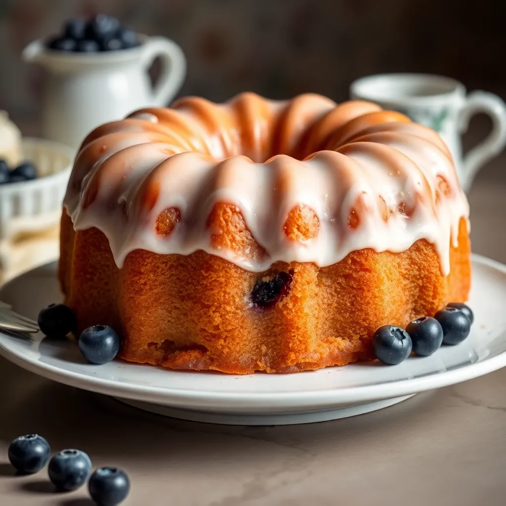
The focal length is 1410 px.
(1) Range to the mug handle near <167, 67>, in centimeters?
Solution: Around 101.6 centimeters
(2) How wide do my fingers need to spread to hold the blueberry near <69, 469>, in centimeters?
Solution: Around 1.7 centimeters
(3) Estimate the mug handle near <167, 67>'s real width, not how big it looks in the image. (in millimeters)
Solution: Around 28 millimeters
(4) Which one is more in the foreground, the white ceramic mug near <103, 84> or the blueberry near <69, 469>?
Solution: The blueberry
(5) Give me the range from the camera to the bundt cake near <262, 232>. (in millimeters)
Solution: Around 567 millimeters
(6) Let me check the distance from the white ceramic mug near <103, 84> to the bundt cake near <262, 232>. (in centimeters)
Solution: Around 39.4 centimeters
